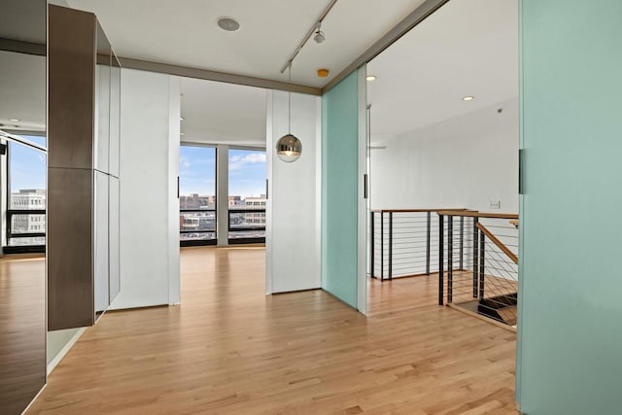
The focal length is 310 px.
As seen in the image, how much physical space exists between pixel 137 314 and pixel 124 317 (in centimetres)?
12

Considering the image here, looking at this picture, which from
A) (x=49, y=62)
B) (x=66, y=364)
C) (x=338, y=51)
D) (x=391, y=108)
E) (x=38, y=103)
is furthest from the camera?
(x=391, y=108)

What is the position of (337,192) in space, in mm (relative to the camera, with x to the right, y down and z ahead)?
(327, -178, 3793)

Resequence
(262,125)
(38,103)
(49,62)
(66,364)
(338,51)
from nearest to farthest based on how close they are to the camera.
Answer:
(38,103) → (49,62) → (66,364) → (338,51) → (262,125)

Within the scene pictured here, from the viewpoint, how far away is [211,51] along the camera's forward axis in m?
3.17

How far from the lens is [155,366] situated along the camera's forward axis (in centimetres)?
217

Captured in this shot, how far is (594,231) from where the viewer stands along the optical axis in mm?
1356

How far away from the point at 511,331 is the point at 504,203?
274 cm

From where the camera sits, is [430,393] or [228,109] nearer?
[430,393]

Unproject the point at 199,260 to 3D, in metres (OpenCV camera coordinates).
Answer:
(-2.29, 1.10, 6.38)

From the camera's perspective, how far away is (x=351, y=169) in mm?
3484

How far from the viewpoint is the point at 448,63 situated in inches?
130

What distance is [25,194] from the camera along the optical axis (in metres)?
1.44

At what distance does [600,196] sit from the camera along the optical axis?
1.34 metres

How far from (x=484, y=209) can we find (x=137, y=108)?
5270 millimetres

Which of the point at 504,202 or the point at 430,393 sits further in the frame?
the point at 504,202

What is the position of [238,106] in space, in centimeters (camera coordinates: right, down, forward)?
(-119, -166, 510)

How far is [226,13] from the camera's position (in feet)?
8.29

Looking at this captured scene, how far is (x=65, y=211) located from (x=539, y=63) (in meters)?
2.77

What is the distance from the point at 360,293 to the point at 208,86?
328cm

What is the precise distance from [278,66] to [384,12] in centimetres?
141

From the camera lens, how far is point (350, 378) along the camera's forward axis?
202 cm

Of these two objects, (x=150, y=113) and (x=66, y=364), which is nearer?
(x=66, y=364)
